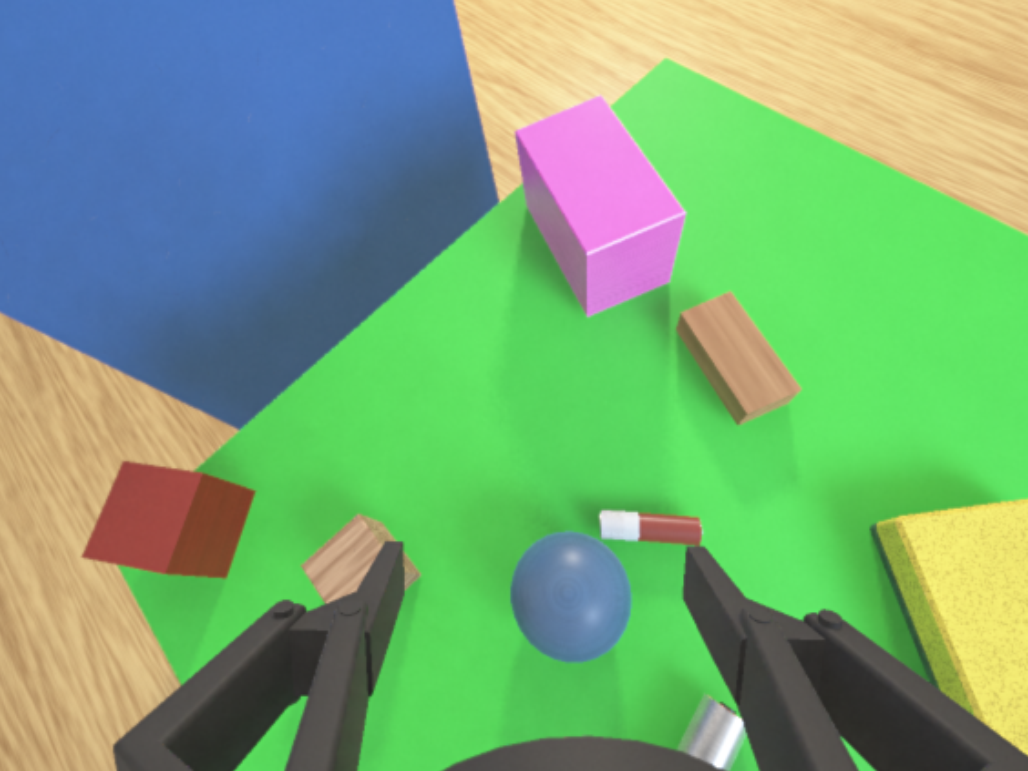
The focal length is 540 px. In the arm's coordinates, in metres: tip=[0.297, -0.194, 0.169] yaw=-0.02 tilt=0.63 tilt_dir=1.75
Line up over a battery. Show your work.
Battery: pixel (651, 527)
Where the gripper would land if it went straight down: (559, 581)
Error right in the image ≈ 0.045 m
Error up in the image ≈ 0.027 m
Image right, in the arm's axes = (cos(yaw), sin(yaw)) = (cos(-0.02), sin(-0.02)) = (1.000, -0.020)
Image up, in the arm's axes = (-sin(yaw), cos(yaw)) = (0.020, 1.000)
Move = error right · image right + error up · image up = 0.045 · (1.000, -0.020) + 0.027 · (0.020, 1.000) = (0.046, 0.026) m
Goal = tip + move = (0.297, -0.194) + (0.046, 0.026) = (0.343, -0.168) m
Distance to move = √(0.046² + 0.026²) = 0.053 m
Lined up before moving (within 0.02 m)? 0.053 ≥ 0.02, so no
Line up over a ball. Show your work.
Ball: pixel (571, 596)
Where the gripper would land if it went straight down: (559, 581)
Error right in the image ≈ 0.005 m
Error up in the image ≈ -0.006 m
Image right, in the arm's axes = (cos(yaw), sin(yaw)) = (cos(-0.02), sin(-0.02)) = (1.000, -0.020)
Image up, in the arm's axes = (-sin(yaw), cos(yaw)) = (0.020, 1.000)
Move = error right · image right + error up · image up = 0.005 · (1.000, -0.020) + (-0.006) · (0.020, 1.000) = (0.005, -0.006) m
Goal = tip + move = (0.297, -0.194) + (0.005, -0.006) = (0.302, -0.200) m
Distance to move = √(0.005² + (-0.006)²) = 0.008 m
Lined up before moving (within 0.02 m)? 0.008 < 0.02, so yes
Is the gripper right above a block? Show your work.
Block: pixel (737, 358)
Where the gripper would land if it went straight down: (559, 581)
Error right in the image ≈ 0.099 m
Error up in the image ≈ 0.116 m
Image right, in the arm's axes = (cos(yaw), sin(yaw)) = (cos(-0.02), sin(-0.02)) = (1.000, -0.020)
Image up, in the arm's axes = (-sin(yaw), cos(yaw)) = (0.020, 1.000)
Move = error right · image right + error up · image up = 0.099 · (1.000, -0.020) + 0.116 · (0.020, 1.000) = (0.101, 0.114) m
Goal = tip + move = (0.297, -0.194) + (0.101, 0.114) = (0.398, -0.080) m
Distance to move = √(0.101² + 0.114²) = 0.152 m
Lined up (within 0.02 m)? 0.152 ≥ 0.02, so no
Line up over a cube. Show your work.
Cube: pixel (350, 558)
Where the gripper would land if it went straight down: (559, 581)
Error right in the image ≈ -0.105 m
Error up in the image ≈ 0.009 m
Image right, in the arm's axes = (cos(yaw), sin(yaw)) = (cos(-0.02), sin(-0.02)) = (1.000, -0.020)
Image up, in the arm's axes = (-sin(yaw), cos(yaw)) = (0.020, 1.000)
Move = error right · image right + error up · image up = -0.105 · (1.000, -0.020) + 0.009 · (0.020, 1.000) = (-0.105, 0.011) m
Goal = tip + move = (0.297, -0.194) + (-0.105, 0.011) = (0.192, -0.183) m
Distance to move = √((-0.105)² + 0.011²) = 0.106 m
Lined up before moving (within 0.02 m)? 0.106 ≥ 0.02, so no
